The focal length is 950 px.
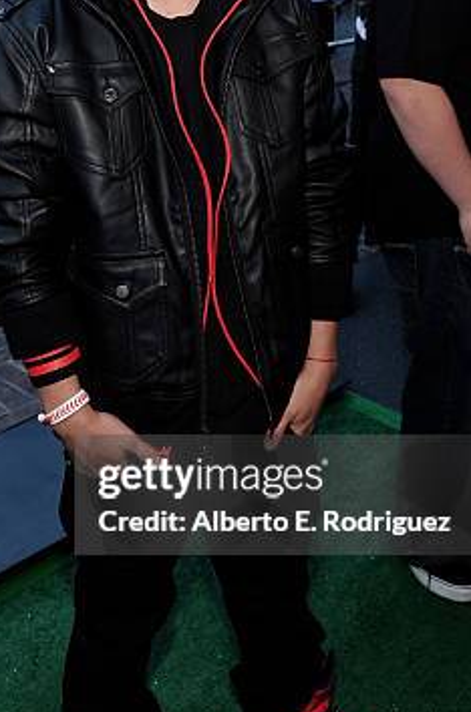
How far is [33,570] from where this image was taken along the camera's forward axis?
285 cm

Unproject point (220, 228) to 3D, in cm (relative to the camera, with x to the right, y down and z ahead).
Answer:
(-3, -21, 158)

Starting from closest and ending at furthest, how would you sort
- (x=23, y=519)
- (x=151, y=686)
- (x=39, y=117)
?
(x=39, y=117), (x=151, y=686), (x=23, y=519)

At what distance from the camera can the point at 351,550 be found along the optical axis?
291cm

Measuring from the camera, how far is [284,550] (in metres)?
1.92

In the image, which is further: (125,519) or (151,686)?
(151,686)

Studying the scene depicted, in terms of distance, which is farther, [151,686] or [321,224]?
[151,686]

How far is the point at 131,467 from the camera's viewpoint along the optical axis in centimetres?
174

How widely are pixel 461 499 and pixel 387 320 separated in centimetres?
168

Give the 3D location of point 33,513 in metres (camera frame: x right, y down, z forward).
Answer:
(-0.64, 0.50, 3.05)

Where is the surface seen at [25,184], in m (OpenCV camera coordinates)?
(-0.34, -0.27, 1.49)

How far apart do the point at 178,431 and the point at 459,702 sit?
1.19m

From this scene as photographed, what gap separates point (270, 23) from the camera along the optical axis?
1579 mm

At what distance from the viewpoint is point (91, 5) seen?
146 cm

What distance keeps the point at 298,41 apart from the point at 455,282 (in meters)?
0.94

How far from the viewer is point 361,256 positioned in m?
5.11

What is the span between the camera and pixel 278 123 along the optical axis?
160cm

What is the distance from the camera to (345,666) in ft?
8.26

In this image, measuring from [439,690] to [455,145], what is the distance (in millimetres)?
1319

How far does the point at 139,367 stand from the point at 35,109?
46cm

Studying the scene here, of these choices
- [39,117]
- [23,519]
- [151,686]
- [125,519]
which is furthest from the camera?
[23,519]

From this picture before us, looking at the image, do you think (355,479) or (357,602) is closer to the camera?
(357,602)

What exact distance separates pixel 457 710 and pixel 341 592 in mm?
478
